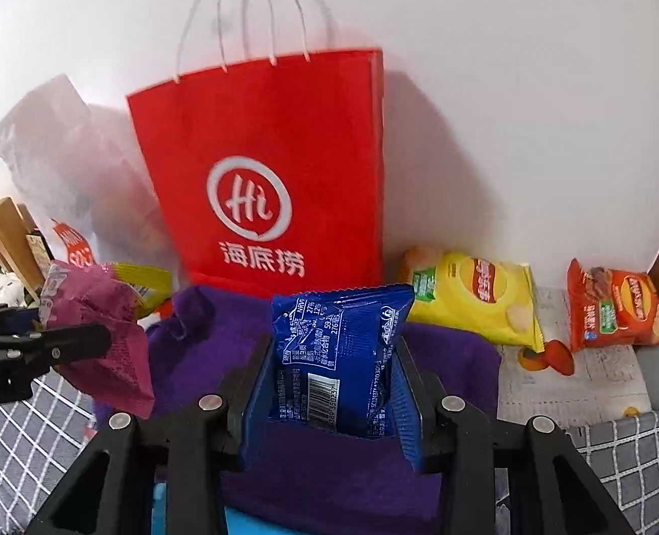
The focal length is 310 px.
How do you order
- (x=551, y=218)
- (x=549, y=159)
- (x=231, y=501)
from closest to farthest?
1. (x=231, y=501)
2. (x=549, y=159)
3. (x=551, y=218)

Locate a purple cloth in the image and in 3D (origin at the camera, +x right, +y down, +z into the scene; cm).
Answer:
(205, 351), at (-13.8, 9.3, 31.9)

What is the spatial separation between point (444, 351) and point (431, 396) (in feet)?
0.715

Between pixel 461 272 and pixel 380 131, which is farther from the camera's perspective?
pixel 461 272

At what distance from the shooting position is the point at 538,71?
208mm

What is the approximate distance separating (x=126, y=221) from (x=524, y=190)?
463 mm

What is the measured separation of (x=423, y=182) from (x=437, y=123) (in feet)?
0.233

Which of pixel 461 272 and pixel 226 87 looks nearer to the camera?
pixel 226 87

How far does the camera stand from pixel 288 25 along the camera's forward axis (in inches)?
9.30

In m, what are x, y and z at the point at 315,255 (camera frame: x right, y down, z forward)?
(-0.012, -0.010, 0.280)

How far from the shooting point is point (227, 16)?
0.761 ft

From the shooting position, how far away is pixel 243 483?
20.5 centimetres

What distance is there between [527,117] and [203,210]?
343mm

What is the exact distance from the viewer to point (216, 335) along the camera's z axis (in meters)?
0.335

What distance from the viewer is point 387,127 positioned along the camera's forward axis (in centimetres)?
29.4

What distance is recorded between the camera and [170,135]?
23.2 cm

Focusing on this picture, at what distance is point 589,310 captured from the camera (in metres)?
0.280

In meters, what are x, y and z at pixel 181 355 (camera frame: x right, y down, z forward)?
(-0.163, 0.097, 0.306)

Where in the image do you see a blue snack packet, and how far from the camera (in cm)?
[336,355], 10.4 cm
